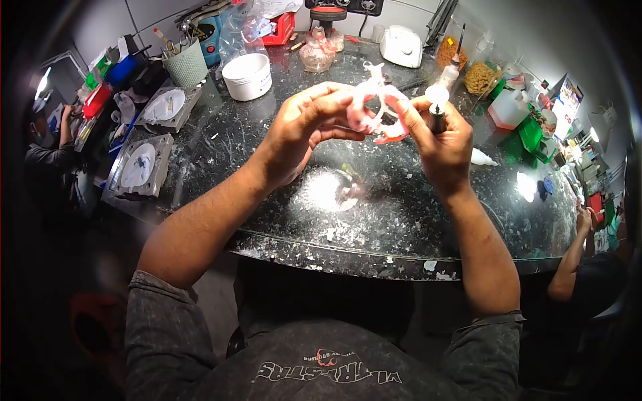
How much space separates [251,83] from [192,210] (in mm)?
249

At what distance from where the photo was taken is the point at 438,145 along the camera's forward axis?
19.2 centimetres

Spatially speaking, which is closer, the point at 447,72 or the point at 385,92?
the point at 385,92

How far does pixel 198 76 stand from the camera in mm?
350

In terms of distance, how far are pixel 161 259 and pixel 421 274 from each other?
13.42 inches

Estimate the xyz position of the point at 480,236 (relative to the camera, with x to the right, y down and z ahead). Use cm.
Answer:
(19.2, 5.0, 20.0)

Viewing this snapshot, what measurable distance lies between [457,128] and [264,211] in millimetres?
259

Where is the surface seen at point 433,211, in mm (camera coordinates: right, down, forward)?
(167, 24, 289)

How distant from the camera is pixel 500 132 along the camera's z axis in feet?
1.25

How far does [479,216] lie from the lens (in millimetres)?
200

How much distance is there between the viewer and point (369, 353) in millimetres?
251

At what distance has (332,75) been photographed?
386 mm

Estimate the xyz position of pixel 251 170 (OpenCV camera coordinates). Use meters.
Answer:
(-0.078, -0.027, 0.203)

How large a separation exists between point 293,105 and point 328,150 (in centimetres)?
12.7

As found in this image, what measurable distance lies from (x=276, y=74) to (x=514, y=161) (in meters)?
0.61

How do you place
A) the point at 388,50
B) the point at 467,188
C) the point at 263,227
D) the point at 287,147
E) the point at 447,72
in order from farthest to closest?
the point at 388,50
the point at 447,72
the point at 263,227
the point at 467,188
the point at 287,147

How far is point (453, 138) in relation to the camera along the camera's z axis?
180 millimetres

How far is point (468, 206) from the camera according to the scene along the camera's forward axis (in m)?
0.20

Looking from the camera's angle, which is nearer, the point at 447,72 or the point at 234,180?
the point at 234,180

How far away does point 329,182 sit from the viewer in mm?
293

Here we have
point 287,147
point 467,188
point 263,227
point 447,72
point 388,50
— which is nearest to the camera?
point 287,147

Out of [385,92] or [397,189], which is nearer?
[385,92]

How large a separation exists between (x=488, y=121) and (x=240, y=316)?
2.672 feet
